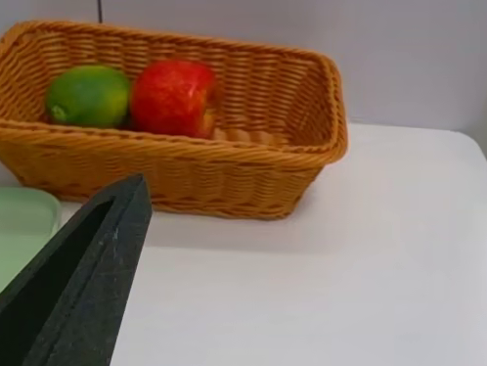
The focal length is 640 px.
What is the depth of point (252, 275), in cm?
48.1
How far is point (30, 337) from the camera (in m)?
0.083
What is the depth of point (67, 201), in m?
0.513
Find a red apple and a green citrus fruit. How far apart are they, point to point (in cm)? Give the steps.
Red apple: at (172, 88), depth ≈ 52.4 cm
Green citrus fruit: at (90, 91), depth ≈ 52.3 cm
Difference across the image ≈ 6.8 cm
Depth difference = 52.4 - 52.3 = 0.1 cm
Straight-line distance = sqrt(difference across the image^2 + depth difference^2) = sqrt(6.8^2 + 0.1^2) = 6.8 cm
